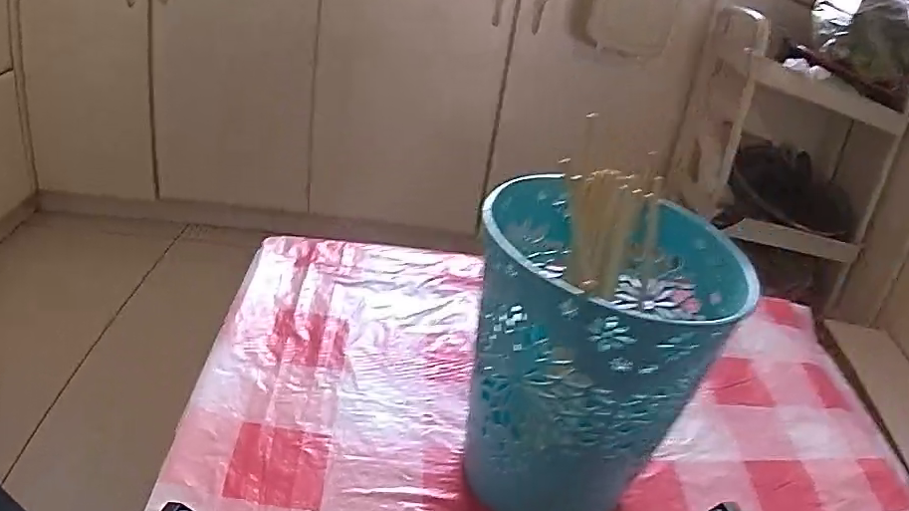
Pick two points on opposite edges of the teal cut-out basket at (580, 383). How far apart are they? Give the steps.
Physical span ~ 11.2 cm
Edges: (476, 348), (709, 366)
Span in the image = sqrt((709 - 476)**2 + (366 - 348)**2) = 234 px
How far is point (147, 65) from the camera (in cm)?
114.8
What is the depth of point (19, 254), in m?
1.226
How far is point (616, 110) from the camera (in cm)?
118.9
